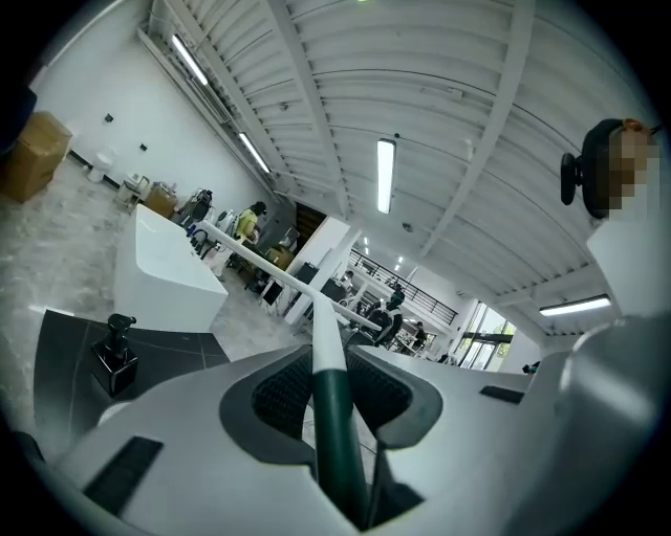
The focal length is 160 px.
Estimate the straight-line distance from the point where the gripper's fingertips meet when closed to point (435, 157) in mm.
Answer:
2039

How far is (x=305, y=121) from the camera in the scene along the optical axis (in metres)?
1.842

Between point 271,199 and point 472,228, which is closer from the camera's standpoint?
point 472,228

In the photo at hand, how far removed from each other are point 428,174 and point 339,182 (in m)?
1.585

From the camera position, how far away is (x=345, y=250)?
11.228 feet

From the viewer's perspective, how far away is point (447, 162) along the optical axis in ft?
4.187

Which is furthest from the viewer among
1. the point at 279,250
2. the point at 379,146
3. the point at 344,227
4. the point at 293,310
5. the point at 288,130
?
the point at 344,227

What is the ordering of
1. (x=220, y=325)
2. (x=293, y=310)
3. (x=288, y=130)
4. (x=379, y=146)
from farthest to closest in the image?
(x=293, y=310), (x=288, y=130), (x=220, y=325), (x=379, y=146)

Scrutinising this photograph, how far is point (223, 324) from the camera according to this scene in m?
1.638

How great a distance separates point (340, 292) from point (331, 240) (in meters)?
1.570

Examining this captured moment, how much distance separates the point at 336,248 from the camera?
11.273ft

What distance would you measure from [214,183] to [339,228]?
350.6cm

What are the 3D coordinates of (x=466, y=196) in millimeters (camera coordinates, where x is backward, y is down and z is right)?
(-1308, -765, 1398)

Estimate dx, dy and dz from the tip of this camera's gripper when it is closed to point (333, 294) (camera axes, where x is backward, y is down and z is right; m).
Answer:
(-3.278, 0.527, -0.018)

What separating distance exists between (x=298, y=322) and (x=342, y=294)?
1.137 m

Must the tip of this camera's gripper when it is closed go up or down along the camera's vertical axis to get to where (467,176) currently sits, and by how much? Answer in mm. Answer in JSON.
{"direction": "up", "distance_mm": 942}

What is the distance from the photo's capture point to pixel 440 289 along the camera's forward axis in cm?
676.7

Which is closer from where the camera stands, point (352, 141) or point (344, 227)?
point (352, 141)

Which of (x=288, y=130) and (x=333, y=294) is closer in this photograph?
(x=288, y=130)

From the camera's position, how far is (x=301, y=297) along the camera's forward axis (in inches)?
128.26

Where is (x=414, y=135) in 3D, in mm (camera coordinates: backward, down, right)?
(-1247, -1378, 831)

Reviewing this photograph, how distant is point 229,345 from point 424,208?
307.6 centimetres

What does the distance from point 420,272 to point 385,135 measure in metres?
6.893

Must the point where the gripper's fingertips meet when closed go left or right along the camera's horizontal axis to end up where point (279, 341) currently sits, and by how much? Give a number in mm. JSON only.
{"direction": "left", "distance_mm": 848}

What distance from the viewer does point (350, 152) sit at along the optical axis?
78.95 inches

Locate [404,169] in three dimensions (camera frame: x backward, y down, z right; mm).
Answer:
(-1731, -1269, 891)

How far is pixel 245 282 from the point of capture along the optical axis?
3548mm
